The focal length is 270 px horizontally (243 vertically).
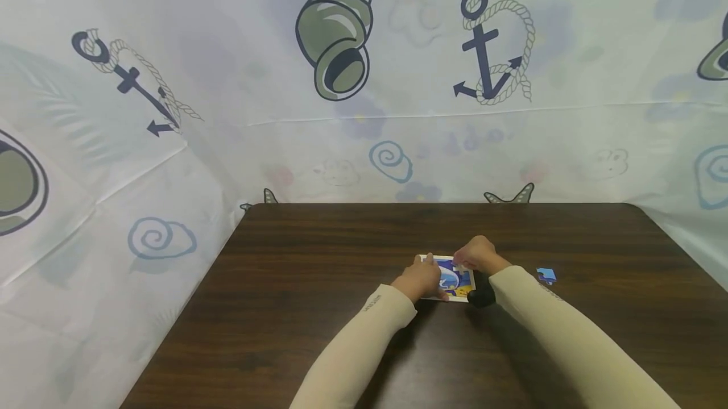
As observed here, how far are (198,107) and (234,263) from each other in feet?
1.242

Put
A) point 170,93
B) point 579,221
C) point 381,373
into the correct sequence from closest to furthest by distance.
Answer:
point 381,373 → point 170,93 → point 579,221

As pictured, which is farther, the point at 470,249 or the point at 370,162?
the point at 370,162

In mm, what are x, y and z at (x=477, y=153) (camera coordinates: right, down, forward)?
(237, -130, 616)

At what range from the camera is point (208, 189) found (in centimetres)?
59.3

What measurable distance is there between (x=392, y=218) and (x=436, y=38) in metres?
0.438

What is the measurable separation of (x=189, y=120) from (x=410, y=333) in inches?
25.31

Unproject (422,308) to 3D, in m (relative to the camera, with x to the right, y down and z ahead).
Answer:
(0.092, 0.212, 0.504)

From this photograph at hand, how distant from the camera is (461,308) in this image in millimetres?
502

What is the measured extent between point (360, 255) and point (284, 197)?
1.023 feet

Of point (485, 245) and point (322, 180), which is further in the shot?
point (322, 180)

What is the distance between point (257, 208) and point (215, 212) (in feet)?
0.702

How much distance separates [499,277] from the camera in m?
0.399

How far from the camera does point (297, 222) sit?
0.730 meters

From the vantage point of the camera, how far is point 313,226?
70.9 centimetres

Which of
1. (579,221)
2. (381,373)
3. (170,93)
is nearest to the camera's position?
(381,373)

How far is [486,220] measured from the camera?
0.681 meters

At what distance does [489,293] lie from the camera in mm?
457

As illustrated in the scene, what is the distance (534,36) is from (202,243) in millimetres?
771

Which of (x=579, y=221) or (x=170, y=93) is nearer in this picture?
(x=170, y=93)

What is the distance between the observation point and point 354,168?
0.674 m

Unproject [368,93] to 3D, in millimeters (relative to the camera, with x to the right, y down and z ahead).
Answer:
(-8, -244, 537)

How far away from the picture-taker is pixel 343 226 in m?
0.694
